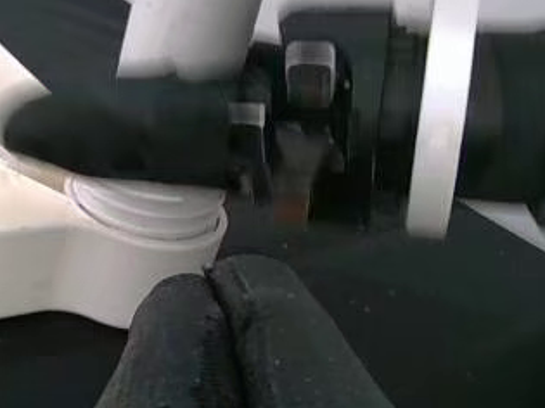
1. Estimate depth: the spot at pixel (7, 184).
It's roughly 212 millimeters from the lens.
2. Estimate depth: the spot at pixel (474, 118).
It's roughly 164 millimeters from the lens.
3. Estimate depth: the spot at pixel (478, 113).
It's roughly 164 millimeters from the lens.
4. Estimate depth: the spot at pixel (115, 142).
It's roughly 166 millimeters from the lens.
